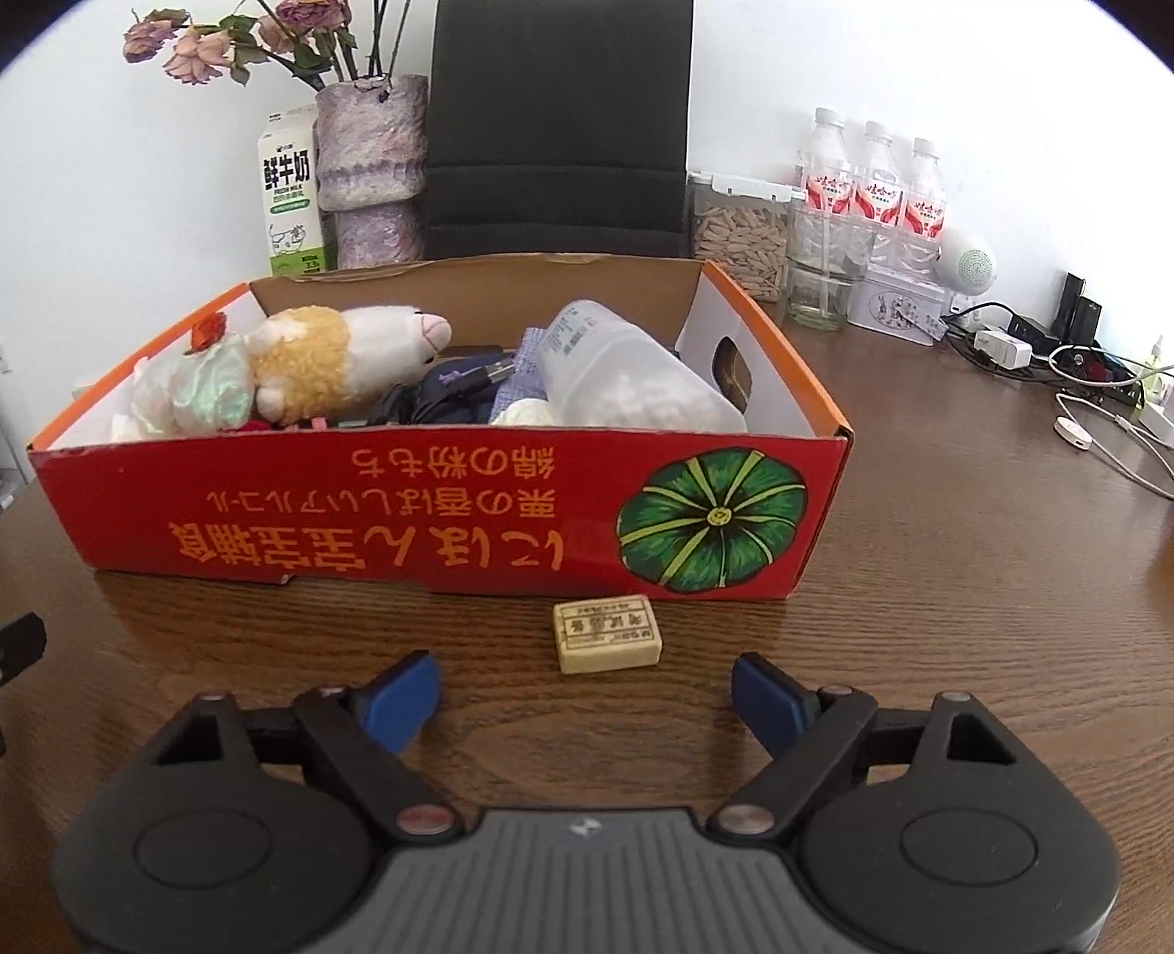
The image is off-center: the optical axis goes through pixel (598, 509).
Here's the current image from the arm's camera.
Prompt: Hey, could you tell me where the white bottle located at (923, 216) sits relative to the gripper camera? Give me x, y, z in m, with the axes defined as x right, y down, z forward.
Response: [0.370, -0.346, 0.445]

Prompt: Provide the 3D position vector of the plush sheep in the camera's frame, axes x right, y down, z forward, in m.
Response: [-0.126, -0.079, 0.227]

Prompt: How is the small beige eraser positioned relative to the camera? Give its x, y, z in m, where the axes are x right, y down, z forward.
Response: [0.002, 0.031, 0.164]

